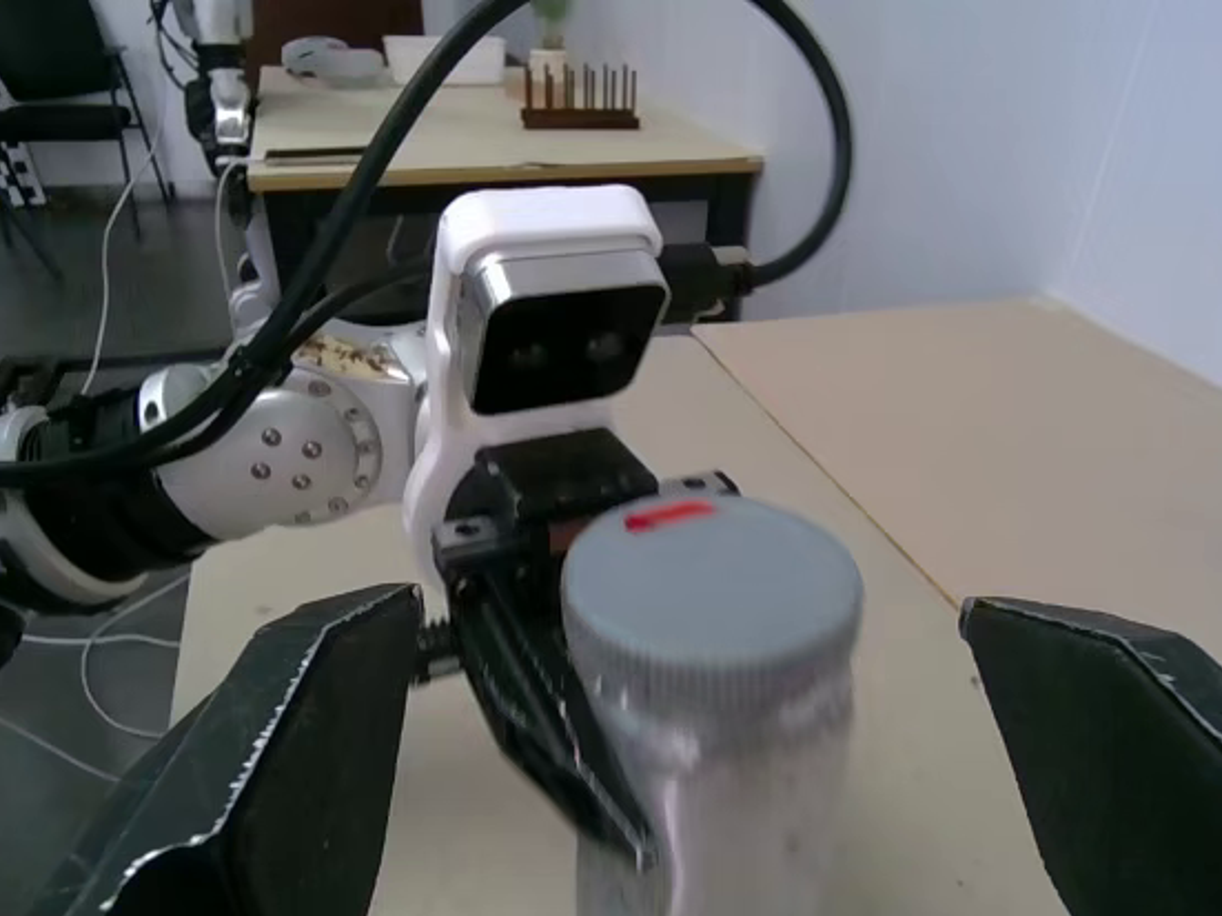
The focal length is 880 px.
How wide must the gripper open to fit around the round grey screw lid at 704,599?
approximately 4.3 centimeters

